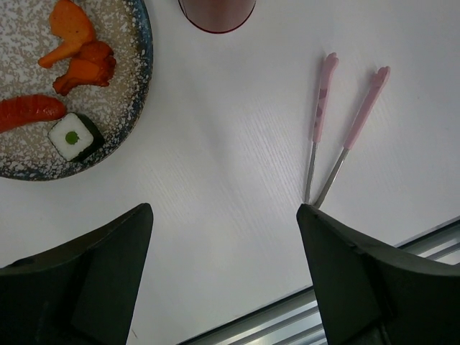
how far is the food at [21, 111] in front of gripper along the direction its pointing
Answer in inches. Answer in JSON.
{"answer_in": 5.8}
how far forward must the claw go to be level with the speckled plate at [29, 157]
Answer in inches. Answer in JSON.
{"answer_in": 5.3}
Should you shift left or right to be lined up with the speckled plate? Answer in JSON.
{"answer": "left"}
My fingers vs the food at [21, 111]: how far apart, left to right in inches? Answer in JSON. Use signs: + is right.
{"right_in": -8.3}
